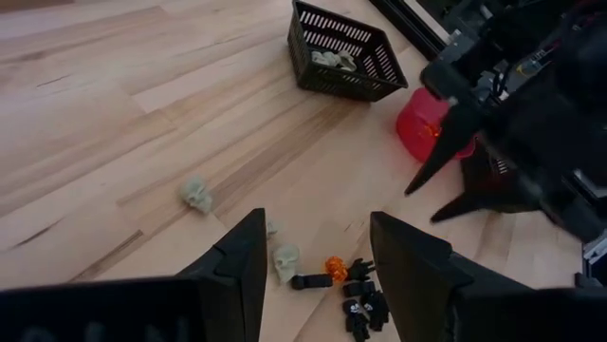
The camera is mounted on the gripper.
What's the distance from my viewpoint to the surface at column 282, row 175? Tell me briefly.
About 31.7 cm from the camera.
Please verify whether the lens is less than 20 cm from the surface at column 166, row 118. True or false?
false
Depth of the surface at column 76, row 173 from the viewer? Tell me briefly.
About 23.1 cm.
